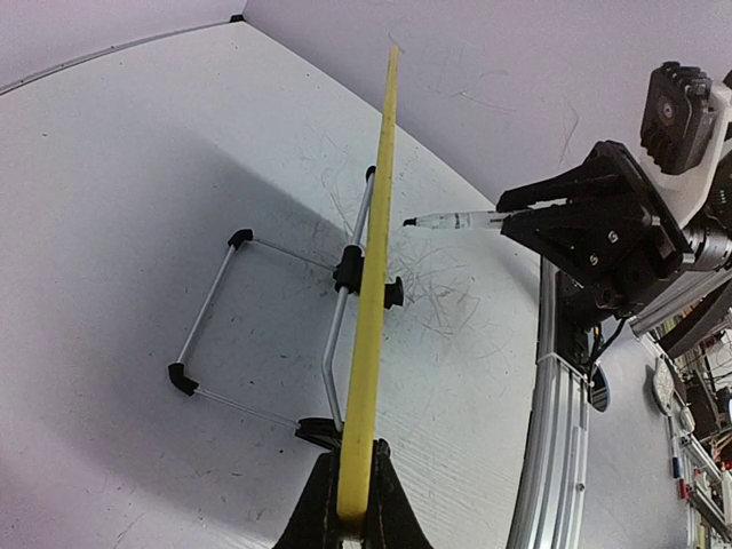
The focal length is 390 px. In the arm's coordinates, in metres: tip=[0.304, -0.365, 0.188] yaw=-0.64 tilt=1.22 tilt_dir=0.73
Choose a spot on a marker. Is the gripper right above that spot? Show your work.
Marker: at (461, 220)
Spot straight below the gripper: (225, 506)
Gap right in the image ≈ 0.064 m
Gap up in the image ≈ 0.131 m
Image right, in the arm's axes = (cos(yaw), sin(yaw)) = (cos(-0.64), sin(-0.64)) = (0.802, -0.597)
Image up, in the arm's axes = (-sin(yaw), cos(yaw)) = (0.597, 0.802)
Move = gap right * image right + gap up * image up = 0.064 * (0.802, -0.597) + 0.131 * (0.597, 0.802) = (0.130, 0.067) m
Goal = tip + move = (0.304, -0.365) + (0.130, 0.067) = (0.434, -0.298) m
Distance to move = sqrt(0.130^2 + 0.067^2) = 0.146 m
Lined up (within 0.02 m)? 0.146 >= 0.02, so no
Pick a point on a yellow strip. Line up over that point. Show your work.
Yellow strip: at (357, 451)
Spot straight below the gripper: (225, 506)
Gap right in the image ≈ -0.013 m (as if seen from straight overhead; perspective puts the point's pixel right of the landing spot)
Gap up in the image ≈ -0.003 m
Image right, in the arm's axes = (cos(yaw), sin(yaw)) = (cos(-0.64), sin(-0.64)) = (0.802, -0.597)
Image up, in the arm's axes = (-sin(yaw), cos(yaw)) = (0.597, 0.802)
Move = gap right * image right + gap up * image up = -0.013 * (0.802, -0.597) + (-0.003) * (0.597, 0.802) = (-0.012, 0.005) m
Goal = tip + move = (0.304, -0.365) + (-0.012, 0.005) = (0.292, -0.360) m
Distance to move = sqrt((-0.012)^2 + 0.005^2) = 0.013 m
Lined up before the move (within 0.02 m)? 0.013 < 0.02, so yes
